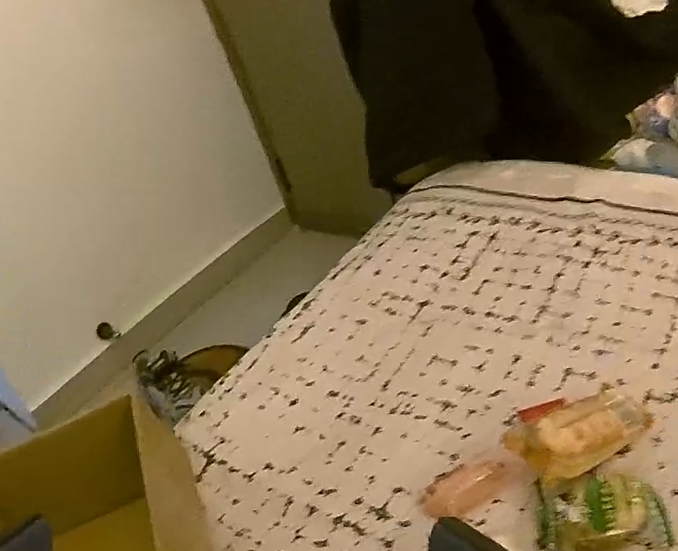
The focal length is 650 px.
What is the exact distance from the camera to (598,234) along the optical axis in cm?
56.9

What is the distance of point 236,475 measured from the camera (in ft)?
1.54

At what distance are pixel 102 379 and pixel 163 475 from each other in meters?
1.18

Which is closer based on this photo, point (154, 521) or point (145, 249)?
point (154, 521)

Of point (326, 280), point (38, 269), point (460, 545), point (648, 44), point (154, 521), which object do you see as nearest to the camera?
point (460, 545)

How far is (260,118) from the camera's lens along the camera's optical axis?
68.73 inches

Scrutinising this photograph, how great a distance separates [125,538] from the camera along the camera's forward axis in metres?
0.43

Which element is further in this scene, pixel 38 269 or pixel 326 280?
pixel 38 269

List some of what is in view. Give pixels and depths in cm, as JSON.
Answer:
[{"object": "bed", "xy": [568, 315], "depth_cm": 50.3}]

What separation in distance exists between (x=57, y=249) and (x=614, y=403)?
128.4cm

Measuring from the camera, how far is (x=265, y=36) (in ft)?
5.10

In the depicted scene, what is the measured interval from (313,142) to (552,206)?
1.11 metres

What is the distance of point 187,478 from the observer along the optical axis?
16.36 inches

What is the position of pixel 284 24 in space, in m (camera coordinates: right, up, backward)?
(-0.114, 0.612, -1.492)

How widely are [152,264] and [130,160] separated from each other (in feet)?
0.87

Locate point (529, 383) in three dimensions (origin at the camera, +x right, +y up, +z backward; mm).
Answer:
(142, -75, -460)

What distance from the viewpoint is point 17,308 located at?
4.292ft

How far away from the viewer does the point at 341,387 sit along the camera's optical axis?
1.710 feet
